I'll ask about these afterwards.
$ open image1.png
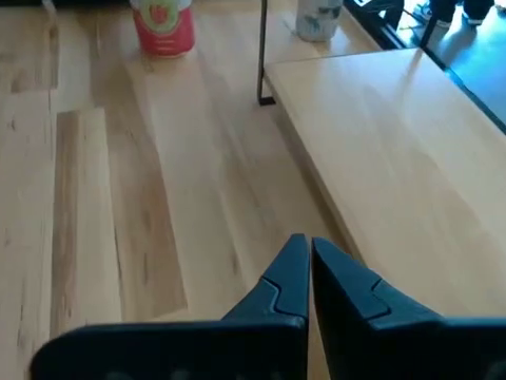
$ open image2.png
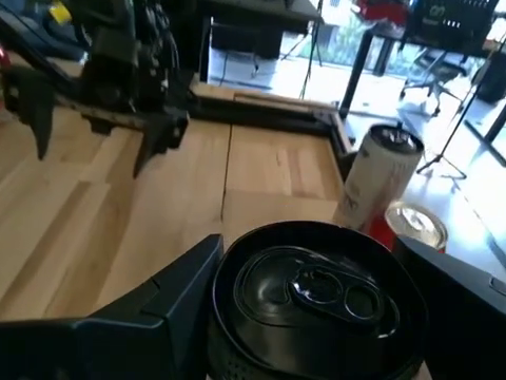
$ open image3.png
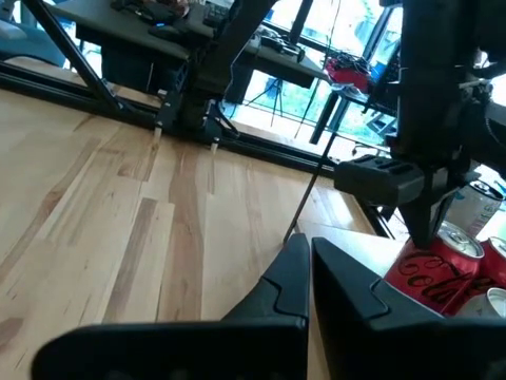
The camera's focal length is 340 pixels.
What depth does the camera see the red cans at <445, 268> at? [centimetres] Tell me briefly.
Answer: The red cans at <445, 268> sit 29.0 centimetres from the camera.
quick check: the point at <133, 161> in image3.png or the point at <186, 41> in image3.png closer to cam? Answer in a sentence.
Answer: Looking at the point at <133, 161> in image3.png and the point at <186, 41> in image3.png, the camera sits closer to the point at <133, 161> in image3.png.
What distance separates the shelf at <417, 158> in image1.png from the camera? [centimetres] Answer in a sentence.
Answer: The distance between the lens and the shelf at <417, 158> in image1.png is 28.3 centimetres.
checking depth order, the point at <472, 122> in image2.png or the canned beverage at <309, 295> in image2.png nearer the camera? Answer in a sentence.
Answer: The point at <472, 122> in image2.png and the canned beverage at <309, 295> in image2.png differ in depth, and the closer of them is the canned beverage at <309, 295> in image2.png.
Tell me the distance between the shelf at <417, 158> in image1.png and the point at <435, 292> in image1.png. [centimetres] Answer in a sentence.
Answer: As the crow flies, the shelf at <417, 158> in image1.png to the point at <435, 292> in image1.png is 12.0 centimetres.
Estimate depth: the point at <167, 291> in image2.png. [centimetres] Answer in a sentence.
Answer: From the look of it, the point at <167, 291> in image2.png is 6.9 centimetres from the camera.
